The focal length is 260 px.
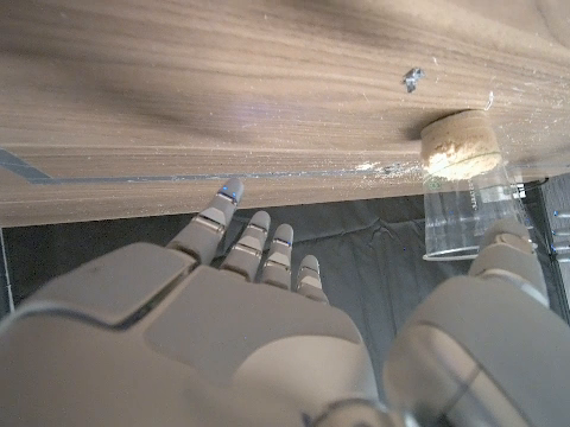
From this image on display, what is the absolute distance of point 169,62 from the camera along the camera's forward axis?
0.136 meters

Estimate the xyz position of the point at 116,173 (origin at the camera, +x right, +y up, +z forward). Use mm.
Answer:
(-164, 36, 280)

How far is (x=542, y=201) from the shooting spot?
967 mm

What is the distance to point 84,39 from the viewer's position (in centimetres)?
12.0

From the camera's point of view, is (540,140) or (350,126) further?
(540,140)

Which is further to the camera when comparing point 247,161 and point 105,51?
point 247,161

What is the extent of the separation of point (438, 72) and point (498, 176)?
0.391 ft

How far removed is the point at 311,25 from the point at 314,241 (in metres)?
0.561

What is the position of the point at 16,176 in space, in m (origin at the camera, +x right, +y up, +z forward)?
(-0.233, 0.030, 0.256)

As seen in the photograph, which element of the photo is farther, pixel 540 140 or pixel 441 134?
pixel 540 140

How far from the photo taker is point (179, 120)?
0.192 metres

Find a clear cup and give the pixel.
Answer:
(469, 218)

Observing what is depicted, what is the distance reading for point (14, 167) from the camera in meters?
0.237

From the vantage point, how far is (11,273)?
0.499 m

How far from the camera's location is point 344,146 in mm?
286

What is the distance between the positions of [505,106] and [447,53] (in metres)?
0.137

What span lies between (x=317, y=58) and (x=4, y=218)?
489 mm

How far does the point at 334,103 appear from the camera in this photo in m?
0.192
